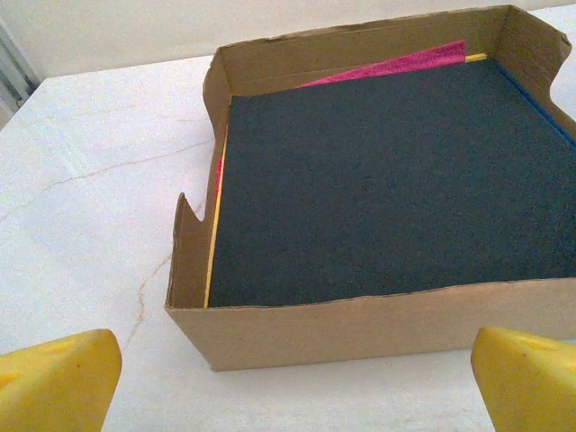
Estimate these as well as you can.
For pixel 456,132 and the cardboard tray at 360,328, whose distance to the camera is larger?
Pixel 456,132.
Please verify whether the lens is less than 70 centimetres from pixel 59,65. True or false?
True.
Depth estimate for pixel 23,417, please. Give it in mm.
63 millimetres.
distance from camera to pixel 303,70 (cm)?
26.5 centimetres.
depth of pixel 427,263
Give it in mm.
163 millimetres.
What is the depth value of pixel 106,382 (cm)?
8.9 centimetres.
